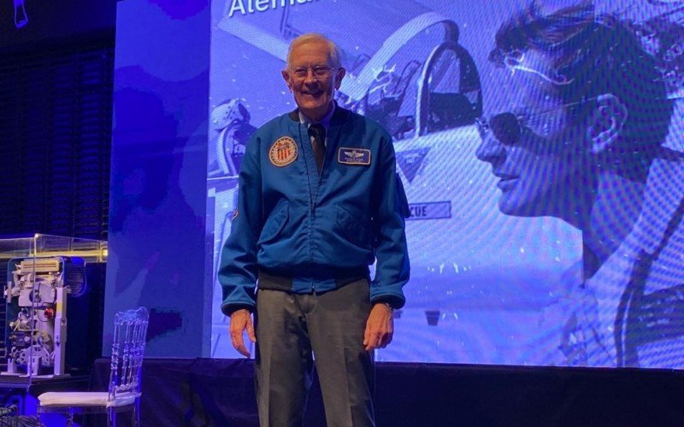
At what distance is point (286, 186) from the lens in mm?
1768

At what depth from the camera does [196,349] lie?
376 cm

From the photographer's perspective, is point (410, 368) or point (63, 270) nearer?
point (410, 368)

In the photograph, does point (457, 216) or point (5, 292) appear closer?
point (457, 216)

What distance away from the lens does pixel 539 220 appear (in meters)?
2.89

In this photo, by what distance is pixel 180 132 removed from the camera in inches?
155

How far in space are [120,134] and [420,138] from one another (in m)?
2.00

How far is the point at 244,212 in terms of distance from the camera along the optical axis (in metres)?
1.83

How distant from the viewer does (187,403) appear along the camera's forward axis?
361 cm

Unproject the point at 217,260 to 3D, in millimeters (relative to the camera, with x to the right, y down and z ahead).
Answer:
(-680, 259, 3699)

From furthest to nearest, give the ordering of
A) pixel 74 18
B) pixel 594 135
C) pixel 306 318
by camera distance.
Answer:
pixel 74 18 → pixel 594 135 → pixel 306 318

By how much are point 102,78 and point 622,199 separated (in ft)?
11.6

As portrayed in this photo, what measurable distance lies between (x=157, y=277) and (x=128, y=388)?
875 mm

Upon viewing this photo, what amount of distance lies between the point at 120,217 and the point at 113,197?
0.13 meters

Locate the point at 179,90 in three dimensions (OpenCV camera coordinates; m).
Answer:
(-0.96, -0.73, 3.98)

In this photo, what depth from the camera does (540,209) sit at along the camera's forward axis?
2891mm

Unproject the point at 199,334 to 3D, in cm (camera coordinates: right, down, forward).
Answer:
(-79, 67, 377)

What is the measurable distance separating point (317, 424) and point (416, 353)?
615mm

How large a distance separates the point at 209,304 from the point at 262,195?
2.06m

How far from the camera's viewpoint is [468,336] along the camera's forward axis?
9.86 feet

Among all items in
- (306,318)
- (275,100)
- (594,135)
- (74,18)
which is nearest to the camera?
(306,318)

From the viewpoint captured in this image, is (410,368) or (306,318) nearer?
(306,318)

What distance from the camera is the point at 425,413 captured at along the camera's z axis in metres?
3.05
